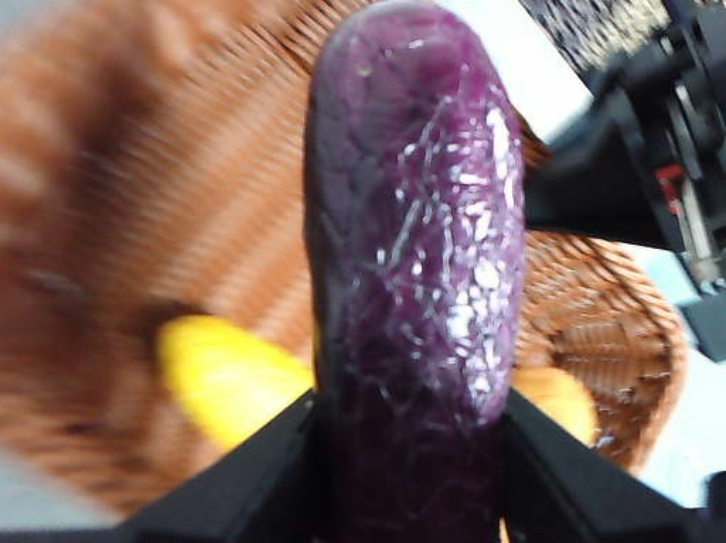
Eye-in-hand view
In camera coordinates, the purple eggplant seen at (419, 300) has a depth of 4 in.
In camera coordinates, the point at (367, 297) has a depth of 4 in.
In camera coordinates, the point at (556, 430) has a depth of 4 in.
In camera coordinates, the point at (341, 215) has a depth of 4 in.
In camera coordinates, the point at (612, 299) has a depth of 12 in.
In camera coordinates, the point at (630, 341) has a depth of 12 in.
